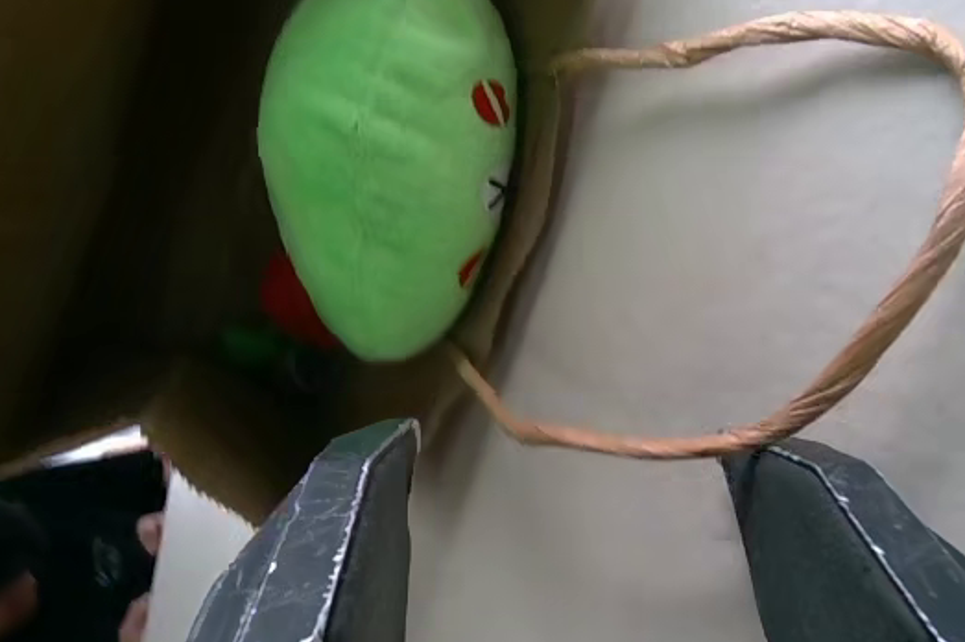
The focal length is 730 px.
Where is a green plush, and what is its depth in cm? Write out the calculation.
Position in the image: (386, 122)
Opposite edges: (259, 142), (513, 142)
Apparent size = 513 - 259 = 254 px
Real size: about 5.3 cm
Distance = focal length * real size / apparent size = 730 * 5.3 / 254 = 15.2 cm
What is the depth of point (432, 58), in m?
0.14
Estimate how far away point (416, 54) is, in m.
0.14
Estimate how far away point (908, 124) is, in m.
0.10
